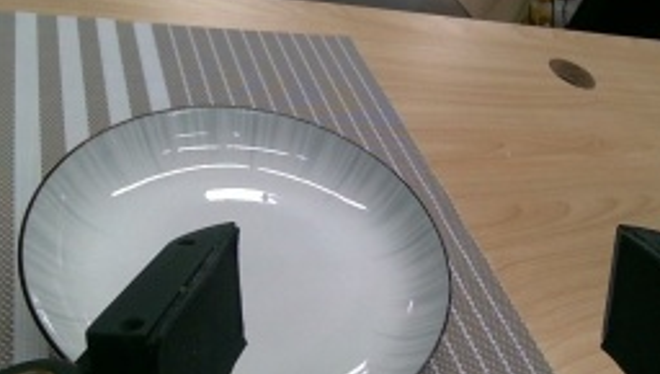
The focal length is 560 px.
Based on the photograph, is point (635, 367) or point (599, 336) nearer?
point (635, 367)

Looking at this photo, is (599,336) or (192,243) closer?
(192,243)

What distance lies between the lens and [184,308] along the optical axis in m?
0.074

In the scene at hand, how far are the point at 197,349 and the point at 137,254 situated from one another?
191mm

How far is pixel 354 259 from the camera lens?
0.936ft

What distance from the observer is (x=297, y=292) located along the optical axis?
264 millimetres

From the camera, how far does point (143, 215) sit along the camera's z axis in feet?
0.900

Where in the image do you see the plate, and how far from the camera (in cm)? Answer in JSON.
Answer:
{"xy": [346, 269], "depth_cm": 28.0}

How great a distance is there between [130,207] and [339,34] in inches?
9.78

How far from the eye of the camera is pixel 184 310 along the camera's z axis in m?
0.074

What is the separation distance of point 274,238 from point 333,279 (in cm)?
3.7

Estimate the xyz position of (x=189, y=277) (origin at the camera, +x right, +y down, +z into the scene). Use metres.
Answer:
(-0.020, 0.013, 0.081)

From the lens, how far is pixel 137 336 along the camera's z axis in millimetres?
66

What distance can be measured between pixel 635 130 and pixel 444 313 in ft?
1.124

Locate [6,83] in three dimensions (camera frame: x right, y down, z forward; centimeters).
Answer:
(-17.4, -5.5, 32.0)

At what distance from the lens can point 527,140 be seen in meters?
0.416

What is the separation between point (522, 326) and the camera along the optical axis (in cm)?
28.2
